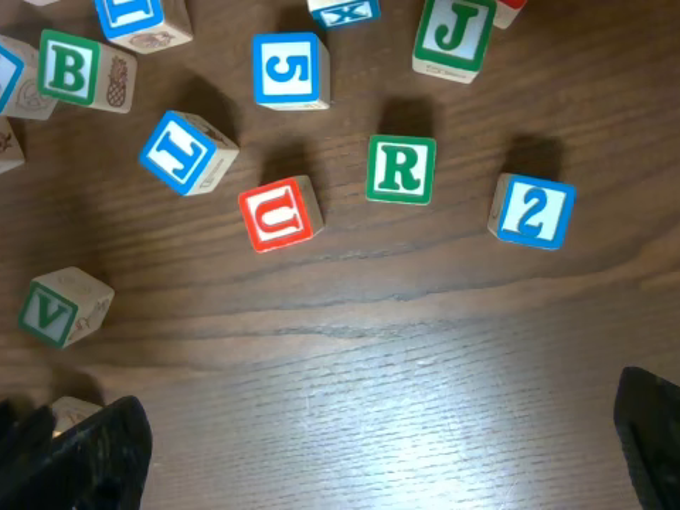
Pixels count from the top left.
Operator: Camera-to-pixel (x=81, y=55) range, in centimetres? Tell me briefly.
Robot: Relative to the camera, pixel (x=81, y=55) sits at a depth of 22.0 centimeters.
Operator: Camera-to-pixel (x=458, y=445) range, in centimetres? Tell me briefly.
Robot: Relative to the camera, pixel (x=458, y=445) sits at a depth of 26.3 centimeters.
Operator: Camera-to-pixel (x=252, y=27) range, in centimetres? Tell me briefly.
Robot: Relative to the camera, pixel (x=252, y=27) sits at a depth of 23.5 centimeters.
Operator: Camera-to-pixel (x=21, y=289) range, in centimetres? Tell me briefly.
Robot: Relative to the camera, pixel (x=21, y=289) sits at a depth of 28.6 centimeters.
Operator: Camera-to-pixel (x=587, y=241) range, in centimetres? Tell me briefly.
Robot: Relative to the camera, pixel (x=587, y=241) sits at a depth of 22.9 centimeters.
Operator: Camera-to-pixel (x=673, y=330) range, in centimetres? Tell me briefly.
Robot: Relative to the camera, pixel (x=673, y=330) sits at a depth of 23.1 centimeters.
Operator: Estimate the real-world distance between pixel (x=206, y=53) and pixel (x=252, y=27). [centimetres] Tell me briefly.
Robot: The vector from pixel (x=206, y=53) to pixel (x=252, y=27) has a length of 2.8 centimeters.
